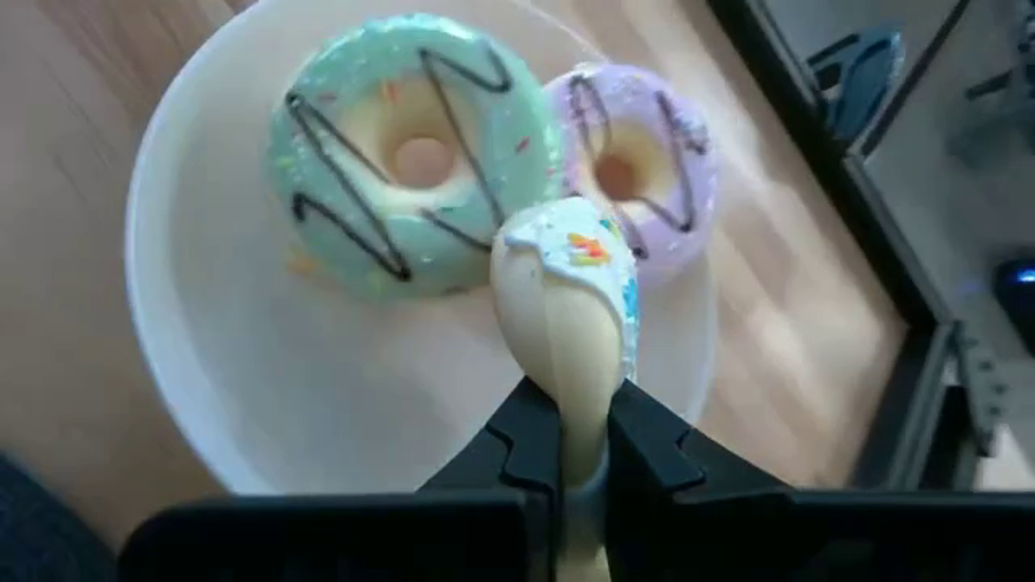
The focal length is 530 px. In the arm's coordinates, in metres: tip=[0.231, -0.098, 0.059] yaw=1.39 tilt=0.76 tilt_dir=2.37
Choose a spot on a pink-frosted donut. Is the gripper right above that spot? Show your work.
Pink-frosted donut: pixel (639, 162)
Where the gripper would land: (454, 398)
Offset right in the picture ≈ 0.057 m
Offset up in the picture ≈ 0.085 m
Picture right, in the arm's axes = (cos(yaw), sin(yaw)) = (cos(1.39), sin(1.39)) = (0.180, 0.984)
Picture up, in the arm's axes = (-sin(yaw), cos(yaw)) = (-0.984, 0.180)
Move = offset right · picture right + offset up · picture up = 0.057 · (0.180, 0.984) + 0.085 · (-0.984, 0.180) = (-0.073, 0.071) m
New position = tip + move = (0.231, -0.098) + (-0.073, 0.071) = (0.158, -0.027) m
Distance to move = √((-0.073)² + 0.071²) = 0.102 m
Lined up (within 0.02 m)? 0.102 ≥ 0.02, so no
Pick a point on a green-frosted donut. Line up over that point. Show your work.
Green-frosted donut: pixel (405, 162)
Where the gripper would land: (454, 398)
Offset right in the picture ≈ -0.029 m
Offset up in the picture ≈ 0.062 m
Picture right, in the arm's axes = (cos(yaw), sin(yaw)) = (cos(1.39), sin(1.39)) = (0.180, 0.984)
Picture up, in the arm's axes = (-sin(yaw), cos(yaw)) = (-0.984, 0.180)
Move = offset right · picture right + offset up · picture up = -0.029 · (0.180, 0.984) + 0.062 · (-0.984, 0.180) = (-0.066, -0.017) m
New position = tip + move = (0.231, -0.098) + (-0.066, -0.017) = (0.165, -0.115) m
Distance to move = √((-0.066)² + (-0.017)²) = 0.068 m
Already lined up (within 0.02 m)? 0.068 ≥ 0.02, so no
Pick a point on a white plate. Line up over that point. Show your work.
White plate: pixel (211, 388)
Where the gripper would land: (454, 398)
Offset right in the picture ≈ -0.068 m
Offset up in the picture ≈ -0.001 m
Picture right, in the arm's axes = (cos(yaw), sin(yaw)) = (cos(1.39), sin(1.39)) = (0.180, 0.984)
Picture up, in the arm's axes = (-sin(yaw), cos(yaw)) = (-0.984, 0.180)
Move = offset right · picture right + offset up · picture up = -0.068 · (0.180, 0.984) + (-0.001) · (-0.984, 0.180) = (-0.011, -0.067) m
New position = tip + move = (0.231, -0.098) + (-0.011, -0.067) = (0.220, -0.165) m
Distance to move = √((-0.011)² + (-0.067)²) = 0.068 m
Already lined up (within 0.02 m)? 0.068 ≥ 0.02, so no
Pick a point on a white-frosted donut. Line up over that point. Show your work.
White-frosted donut: pixel (563, 299)
Where the gripper would land: (454, 398)
Offset right in the picture ≈ -0.015 m (measured parallel to the ground, though from here the point appears right of the landing spot)
Offset up in the picture ≈ 0.011 m
Picture right, in the arm's axes = (cos(yaw), sin(yaw)) = (cos(1.39), sin(1.39)) = (0.180, 0.984)
Picture up, in the arm's axes = (-sin(yaw), cos(yaw)) = (-0.984, 0.180)
Move = offset right · picture right + offset up · picture up = -0.015 · (0.180, 0.984) + 0.011 · (-0.984, 0.180) = (-0.014, -0.013) m
New position = tip + move = (0.231, -0.098) + (-0.014, -0.013) = (0.217, -0.111) m
Distance to move = √((-0.014)² + (-0.013)²) = 0.019 m
Already lined up (within 0.02 m)? 0.019 < 0.02, so yes
